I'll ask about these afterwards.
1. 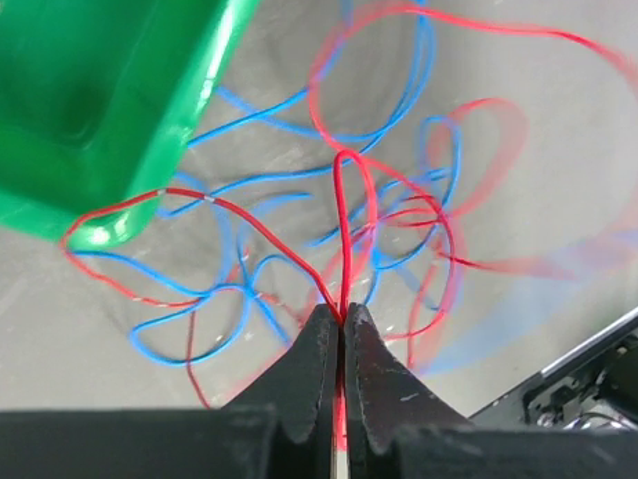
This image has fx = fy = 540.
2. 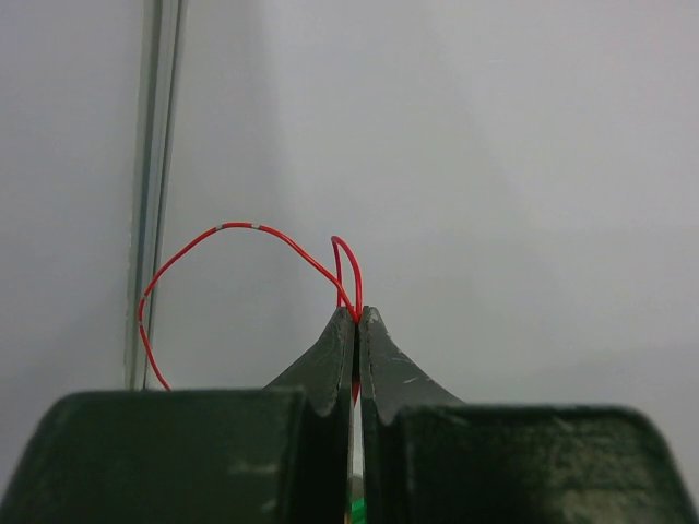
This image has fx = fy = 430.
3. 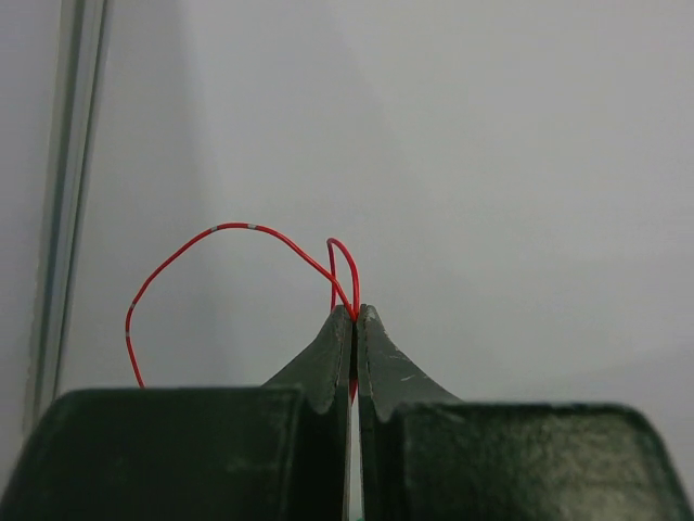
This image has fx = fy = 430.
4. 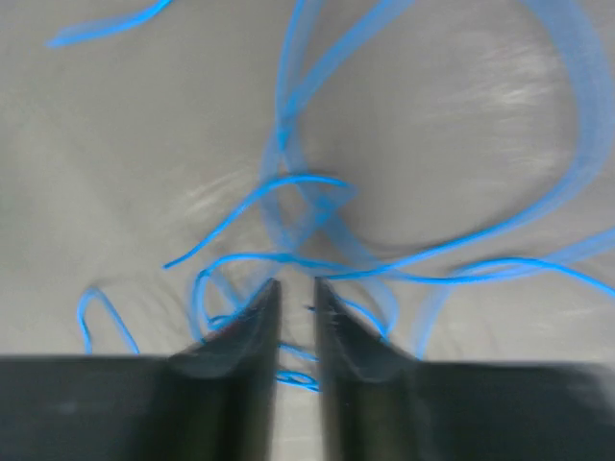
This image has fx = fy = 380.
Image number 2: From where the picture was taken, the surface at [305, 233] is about 22 in away.
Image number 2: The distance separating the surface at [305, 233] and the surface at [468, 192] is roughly 8 in.
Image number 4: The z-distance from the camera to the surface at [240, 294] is 7 in.
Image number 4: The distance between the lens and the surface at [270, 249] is 6 in.
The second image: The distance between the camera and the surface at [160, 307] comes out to 27 in.
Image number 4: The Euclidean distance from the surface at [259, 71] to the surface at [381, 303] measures 4 in.
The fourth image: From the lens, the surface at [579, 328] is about 6 in away.
